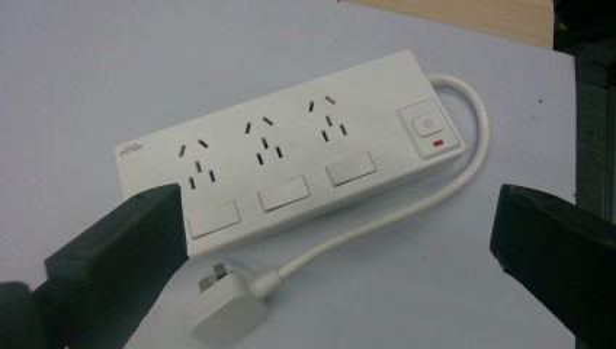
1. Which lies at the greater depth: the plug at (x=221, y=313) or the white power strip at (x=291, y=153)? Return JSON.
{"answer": "white power strip"}
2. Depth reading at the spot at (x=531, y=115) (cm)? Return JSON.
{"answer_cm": 23.5}
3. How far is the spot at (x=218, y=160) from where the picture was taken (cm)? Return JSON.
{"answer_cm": 19.7}
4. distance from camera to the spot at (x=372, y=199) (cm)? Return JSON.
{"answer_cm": 21.4}
